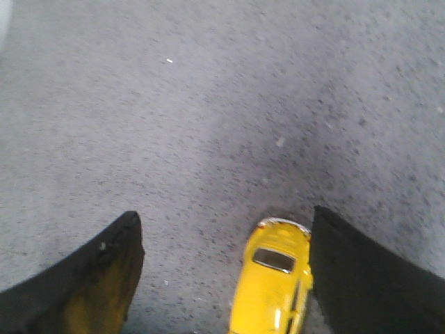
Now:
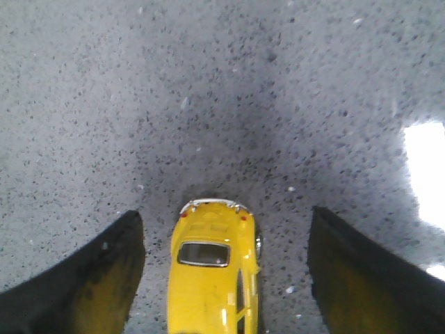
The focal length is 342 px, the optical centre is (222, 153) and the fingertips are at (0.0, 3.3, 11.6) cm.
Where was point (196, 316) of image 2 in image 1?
[258, 305]
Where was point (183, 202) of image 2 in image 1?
[260, 218]
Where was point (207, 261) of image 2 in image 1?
[276, 266]
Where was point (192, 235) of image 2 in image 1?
[267, 243]
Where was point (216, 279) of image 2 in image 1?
[280, 281]
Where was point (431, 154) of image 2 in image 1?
out of view
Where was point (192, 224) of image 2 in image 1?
[268, 235]
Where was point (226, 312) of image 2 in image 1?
[281, 308]
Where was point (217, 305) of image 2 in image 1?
[277, 300]
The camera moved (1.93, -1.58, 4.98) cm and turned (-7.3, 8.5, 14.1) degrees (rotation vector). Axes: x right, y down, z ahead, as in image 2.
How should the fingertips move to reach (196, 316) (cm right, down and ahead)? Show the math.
In image 1: (258, 305)
Lens distortion: small
With the camera's turn undone = (258, 305) rotated by (7.3, -8.5, -14.1) degrees = (236, 248)
Parallax in y = 248 - 316 = -68 px
Pixels from centre = 248 - 153 = 95 px
Depth = (focal length * move down - pixels from centre * move ahead) / parallax = (342 * (-1.58) - 95 * 4.98) / (-68) = (-540.36 - 473.1) / (-68) = -1013.46 / (-68) = 14.9 cm
Right of the camera = (x - centre x) * depth / focal length = (196 - 222) * 14.9 / 342 = -1.1 cm
Down from the camera = (y - centre y) * depth / focal length = (316 - 153) * 14.9 / 342 = 7.1 cm
From the fingertips = (right, down, depth) - fingertips = (-1.1, 7.1, 14.9) - (0.0, 3.3, 11.6) = (-1.1, 3.8, 3.3) cm
Between the fingers? no
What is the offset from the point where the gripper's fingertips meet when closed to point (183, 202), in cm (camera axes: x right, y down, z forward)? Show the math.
In image 1: (260, 218)
Lens distortion: small
With the camera's turn undone = (260, 218) rotated by (7.3, -8.5, -14.1) degrees = (218, 169)
Parallax in x = 218 - 183 = 35 px
Pixels from centre = 218 - 222 = -4 px
Depth = (focal length * move right - pixels from centre * move ahead) / parallax = (342 * 1.93 - (-4) * 4.98) / 35 = (660.06 - (-19.92)) / 35 = 679.98 / 35 = 19.4 cm
Right of the camera = (x - centre x) * depth / focal length = (183 - 222) * 19.4 / 342 = -2.2 cm
Down from the camera = (y - centre y) * depth / focal length = (202 - 153) * 19.4 / 342 = 2.8 cm
From the fingertips = (right, down, depth) - fingertips = (-2.2, 2.8, 19.4) - (0.0, 3.3, 11.6) = (-2.2, -0.5, 7.8) cm
Between the fingers? no
